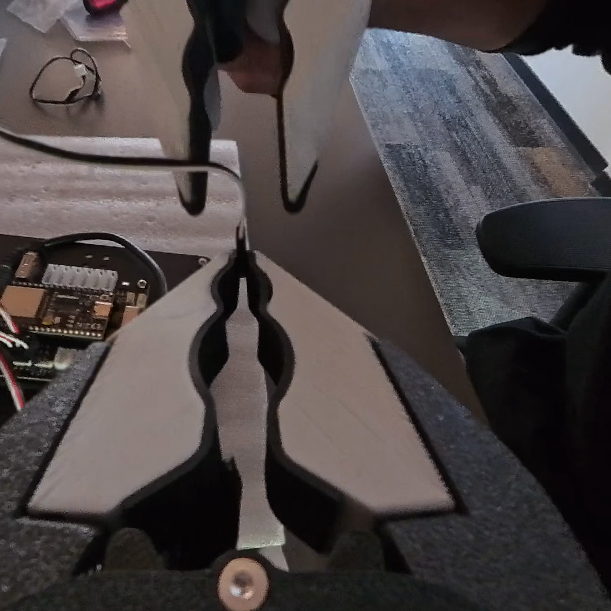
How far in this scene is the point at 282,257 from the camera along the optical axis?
0.294 meters

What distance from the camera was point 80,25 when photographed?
397 mm

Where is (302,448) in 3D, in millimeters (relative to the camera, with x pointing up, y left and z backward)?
(-23, 2, -74)

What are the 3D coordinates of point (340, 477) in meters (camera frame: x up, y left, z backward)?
(-0.026, -0.004, -0.070)

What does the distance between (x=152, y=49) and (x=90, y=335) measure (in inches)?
4.92

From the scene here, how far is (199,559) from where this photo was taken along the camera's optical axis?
18.7cm

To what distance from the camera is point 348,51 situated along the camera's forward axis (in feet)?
0.409

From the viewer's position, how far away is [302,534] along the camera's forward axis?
0.078 m

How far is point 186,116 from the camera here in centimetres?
11.9

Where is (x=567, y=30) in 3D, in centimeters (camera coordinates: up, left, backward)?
(19.9, -18.1, -34.4)

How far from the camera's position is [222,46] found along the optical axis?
0.168 meters

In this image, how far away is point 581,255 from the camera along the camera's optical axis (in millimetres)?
410

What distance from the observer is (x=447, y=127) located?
1.704 meters
